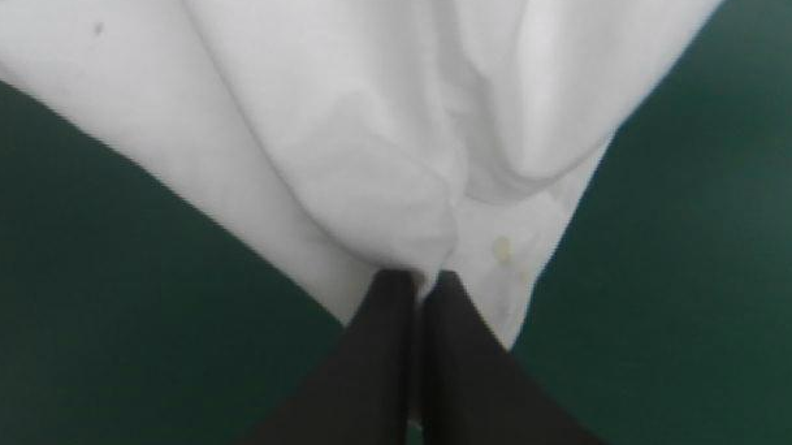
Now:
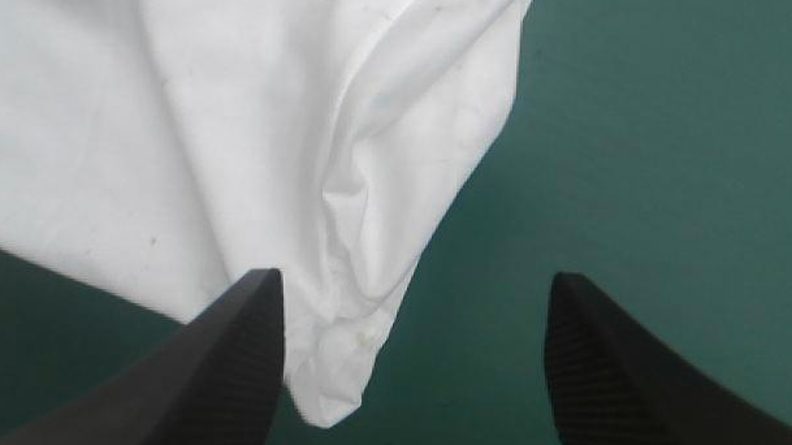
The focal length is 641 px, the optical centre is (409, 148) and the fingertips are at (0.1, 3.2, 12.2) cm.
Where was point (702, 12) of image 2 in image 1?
out of view
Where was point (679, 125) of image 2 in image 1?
out of view
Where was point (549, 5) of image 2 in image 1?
out of view
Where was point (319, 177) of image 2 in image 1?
out of view
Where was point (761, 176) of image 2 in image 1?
out of view
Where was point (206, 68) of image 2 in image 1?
out of view
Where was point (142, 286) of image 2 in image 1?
[78, 104]
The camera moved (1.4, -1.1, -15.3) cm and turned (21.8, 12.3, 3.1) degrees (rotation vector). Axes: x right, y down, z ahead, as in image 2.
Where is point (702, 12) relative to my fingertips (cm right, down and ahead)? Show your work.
In image 1: out of view, so can't triangulate
Estimated depth: about 26.6 cm
Right of the camera: about 12.0 cm
Down from the camera: about -5.6 cm
From the fingertips = (right, down, depth) - fingertips = (12.0, -5.6, 26.6) - (0.1, 3.2, 12.2) = (11.9, -8.8, 14.4) cm
Between the fingers? no
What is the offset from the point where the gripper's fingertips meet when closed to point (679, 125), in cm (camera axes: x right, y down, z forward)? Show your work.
In image 1: out of view, so can't triangulate
Estimated depth: about 26.9 cm
Right of the camera = (x - centre x) * depth / focal length = (679 - 409) * 26.9 / 641 = 11.3 cm
Down from the camera = (y - centre y) * depth / focal length = (125 - 148) * 26.9 / 641 = -1.0 cm
From the fingertips = (right, down, depth) - fingertips = (11.3, -1.0, 26.9) - (0.1, 3.2, 12.2) = (11.2, -4.2, 14.7) cm
Between the fingers? no
